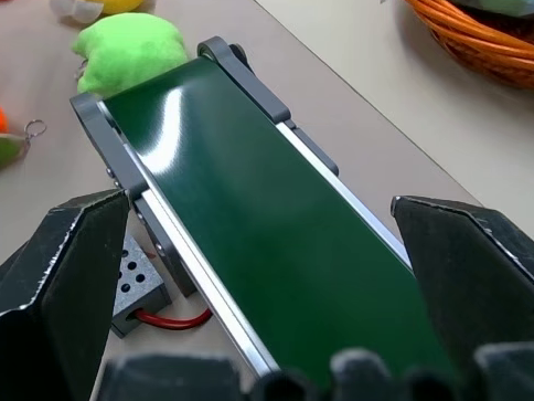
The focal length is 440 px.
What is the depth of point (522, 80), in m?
0.339
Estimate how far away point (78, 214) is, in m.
0.074
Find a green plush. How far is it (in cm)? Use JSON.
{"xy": [129, 49], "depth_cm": 33.7}
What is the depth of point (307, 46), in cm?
40.2
